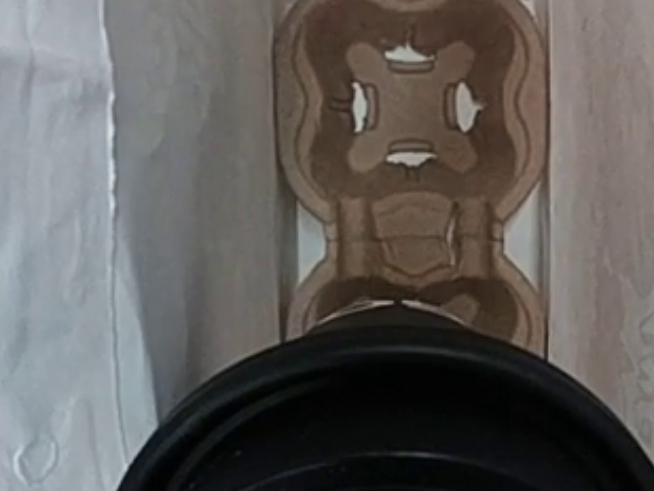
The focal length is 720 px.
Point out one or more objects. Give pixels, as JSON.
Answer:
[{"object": "brown cardboard cup carrier", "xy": [411, 142]}]

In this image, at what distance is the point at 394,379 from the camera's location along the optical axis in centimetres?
9.1

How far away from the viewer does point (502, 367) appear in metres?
0.090

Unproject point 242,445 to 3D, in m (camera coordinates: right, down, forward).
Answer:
(-0.011, 0.025, 0.089)

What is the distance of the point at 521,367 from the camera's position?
0.090m

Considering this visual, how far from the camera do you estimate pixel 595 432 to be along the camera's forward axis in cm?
8.9

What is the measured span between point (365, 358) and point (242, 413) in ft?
0.060

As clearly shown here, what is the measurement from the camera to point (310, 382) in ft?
0.303

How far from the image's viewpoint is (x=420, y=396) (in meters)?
0.089

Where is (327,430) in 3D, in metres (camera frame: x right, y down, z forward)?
(0.000, 0.022, 0.084)

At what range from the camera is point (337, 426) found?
0.276ft

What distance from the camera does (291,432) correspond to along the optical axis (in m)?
0.085
